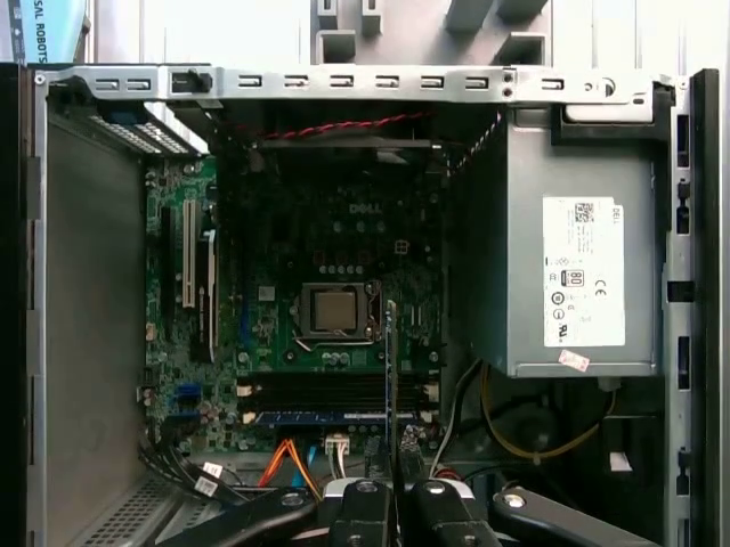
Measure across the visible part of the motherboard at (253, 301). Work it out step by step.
Real size: about 24.5 cm
Edge pixels: (146, 301), (443, 301)
Size in the image = 443 - 146 = 297 px
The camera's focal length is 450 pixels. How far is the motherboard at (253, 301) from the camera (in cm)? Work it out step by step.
Distance from the camera = focal length * real size / size in the image = 450 * 24.5 / 297 = 37.1 cm
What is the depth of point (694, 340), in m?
0.225
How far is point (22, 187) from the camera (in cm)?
21.9
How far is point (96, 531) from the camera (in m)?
0.293
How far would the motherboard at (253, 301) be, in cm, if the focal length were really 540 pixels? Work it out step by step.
Distance from the camera = focal length * real size / size in the image = 540 * 24.5 / 297 = 44.5 cm
